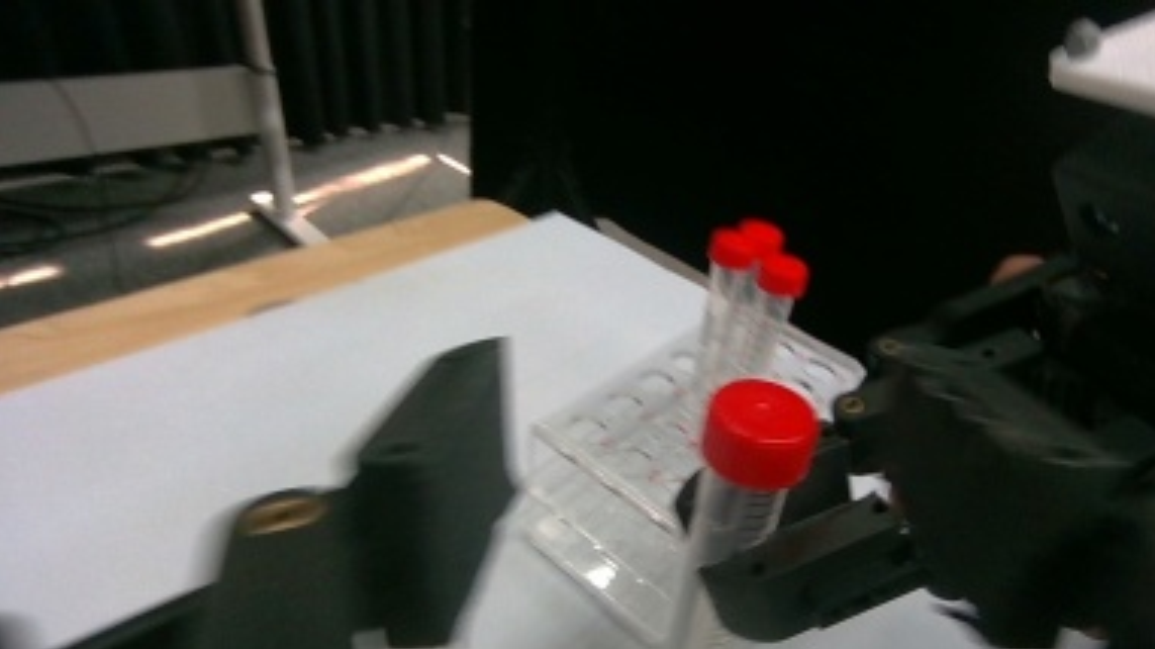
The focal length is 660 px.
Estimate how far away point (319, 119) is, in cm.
209.6
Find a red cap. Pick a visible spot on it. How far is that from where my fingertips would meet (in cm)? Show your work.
Where the fingertips would meet: pixel (697, 403), depth ≈ 11.2 cm
Red cap: pixel (762, 429), depth ≈ 11.7 cm
Forward = object depth - fingertip depth = 11.7 - 11.2 = 0.5 cm
Right of the fingertips ≈ 1.2 cm
Down from the fingertips ≈ 0.5 cm
Straight-line distance = √(forward² + right² + down²) = √(0.5² + 1.2² + 0.5²) = 1.4 cm
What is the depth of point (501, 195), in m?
1.56
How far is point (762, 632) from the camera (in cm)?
13.0
